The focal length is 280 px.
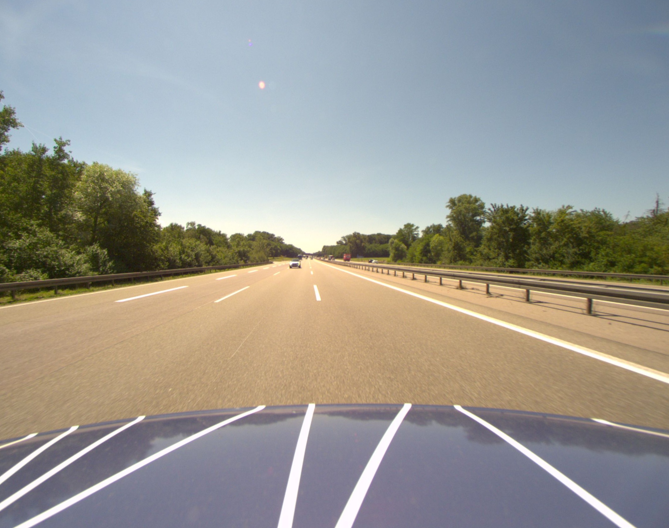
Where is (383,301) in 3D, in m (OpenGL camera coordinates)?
(1.70, -1.39, -10.49)

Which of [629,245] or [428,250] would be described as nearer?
[629,245]

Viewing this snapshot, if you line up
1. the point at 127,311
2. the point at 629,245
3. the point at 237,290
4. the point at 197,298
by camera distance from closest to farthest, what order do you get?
the point at 127,311 < the point at 197,298 < the point at 237,290 < the point at 629,245

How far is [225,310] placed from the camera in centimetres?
906

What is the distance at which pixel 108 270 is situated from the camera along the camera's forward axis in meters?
17.7

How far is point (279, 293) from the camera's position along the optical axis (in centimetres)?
1342

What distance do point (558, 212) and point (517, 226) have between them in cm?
440

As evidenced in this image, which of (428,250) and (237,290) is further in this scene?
(428,250)

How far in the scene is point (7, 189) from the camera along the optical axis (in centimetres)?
1595

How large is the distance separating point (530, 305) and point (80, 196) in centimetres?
2976

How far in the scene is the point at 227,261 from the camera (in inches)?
1733

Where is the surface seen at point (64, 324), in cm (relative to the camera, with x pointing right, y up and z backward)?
(-725, -163, -701)

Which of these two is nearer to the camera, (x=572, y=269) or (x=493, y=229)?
(x=572, y=269)

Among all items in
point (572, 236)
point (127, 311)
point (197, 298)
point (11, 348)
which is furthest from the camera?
point (572, 236)

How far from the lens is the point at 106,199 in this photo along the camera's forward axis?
1964 cm

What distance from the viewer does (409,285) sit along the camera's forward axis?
642 inches

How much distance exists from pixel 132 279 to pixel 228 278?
24.0ft

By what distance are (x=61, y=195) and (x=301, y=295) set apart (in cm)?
1918

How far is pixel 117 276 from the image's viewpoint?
1665 centimetres

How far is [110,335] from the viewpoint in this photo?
6.05 metres

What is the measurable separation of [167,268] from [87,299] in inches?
578

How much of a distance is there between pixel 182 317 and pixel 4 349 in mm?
3523

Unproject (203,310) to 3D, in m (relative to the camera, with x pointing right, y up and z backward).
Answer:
(-4.33, -1.53, -8.95)
